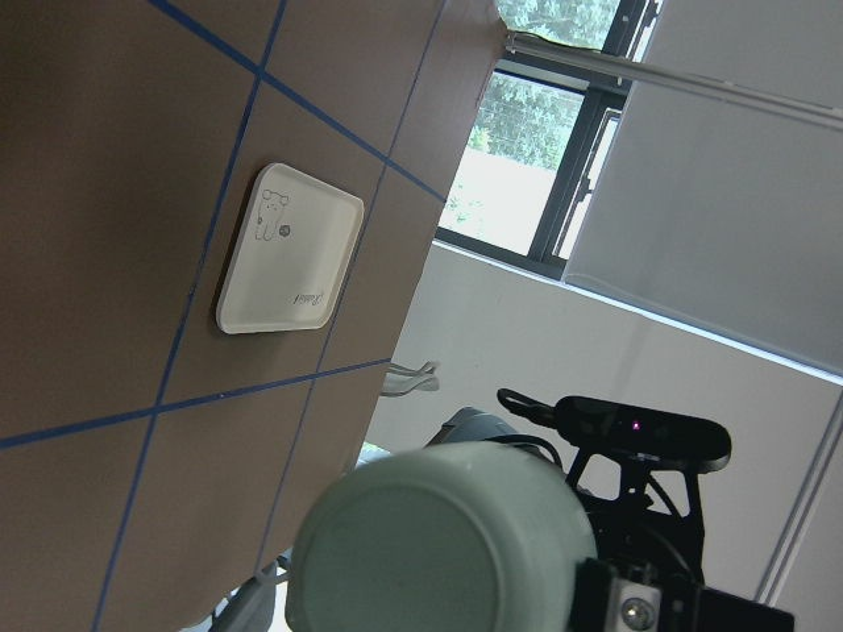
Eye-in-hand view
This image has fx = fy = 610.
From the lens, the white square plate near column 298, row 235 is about 34 inches away.
